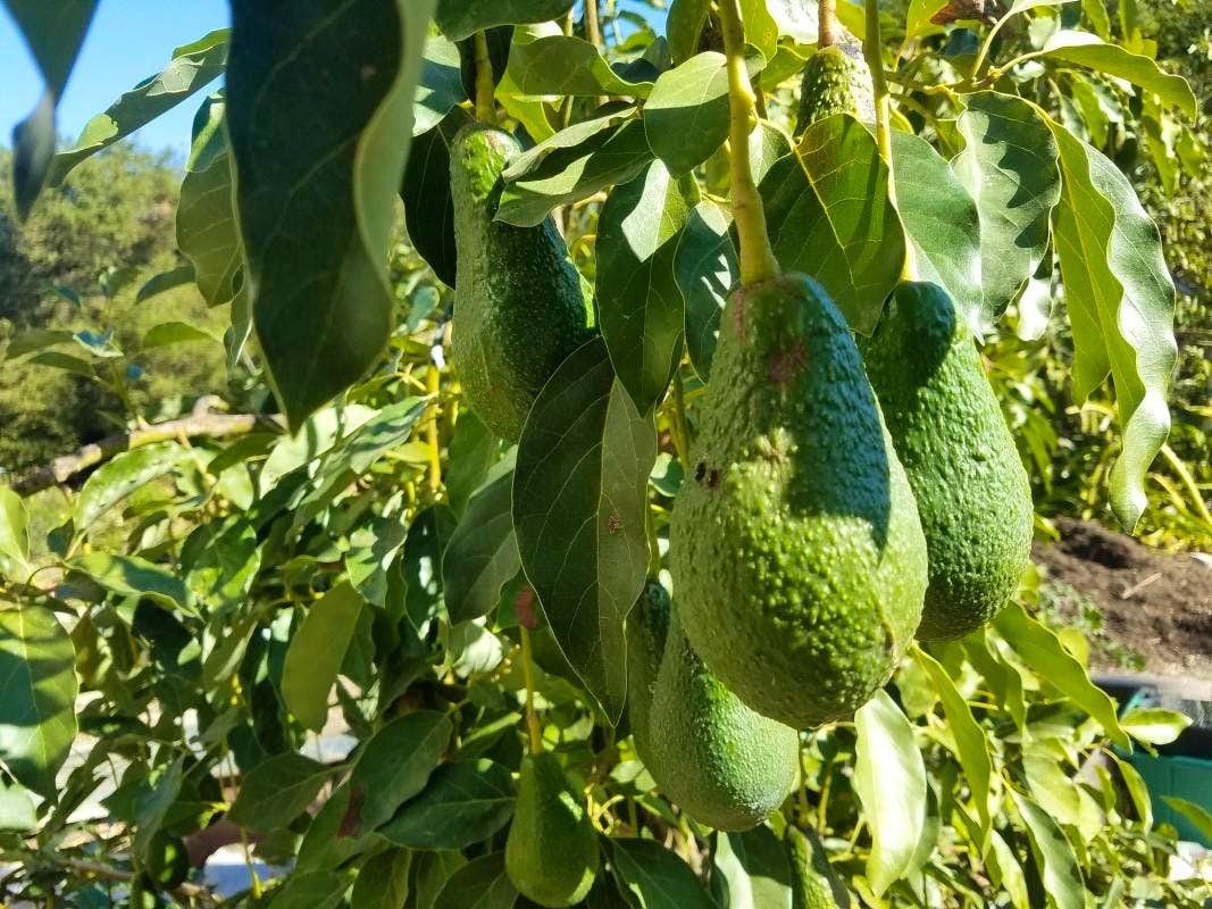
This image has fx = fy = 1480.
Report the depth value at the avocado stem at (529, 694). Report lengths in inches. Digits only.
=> 22.8
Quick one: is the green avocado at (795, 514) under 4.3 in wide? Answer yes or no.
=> Yes
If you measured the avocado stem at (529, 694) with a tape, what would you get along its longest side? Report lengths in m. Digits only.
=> 0.050
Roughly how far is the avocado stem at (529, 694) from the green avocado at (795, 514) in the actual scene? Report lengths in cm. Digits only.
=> 25.7
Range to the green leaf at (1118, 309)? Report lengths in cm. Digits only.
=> 44.6
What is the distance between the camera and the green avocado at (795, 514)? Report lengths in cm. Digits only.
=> 34.7
